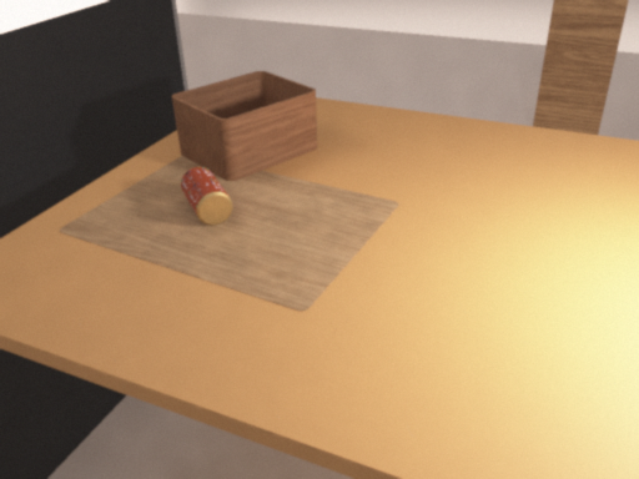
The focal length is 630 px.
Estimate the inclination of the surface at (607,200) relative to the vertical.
90 degrees.

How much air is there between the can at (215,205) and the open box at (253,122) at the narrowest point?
5.8cm.

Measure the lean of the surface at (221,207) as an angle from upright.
0 degrees.

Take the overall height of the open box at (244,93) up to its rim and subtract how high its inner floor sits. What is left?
12.6cm.

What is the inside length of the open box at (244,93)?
23.5cm.

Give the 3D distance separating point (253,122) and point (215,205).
23.1cm.

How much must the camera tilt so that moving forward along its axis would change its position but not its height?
32 degrees.

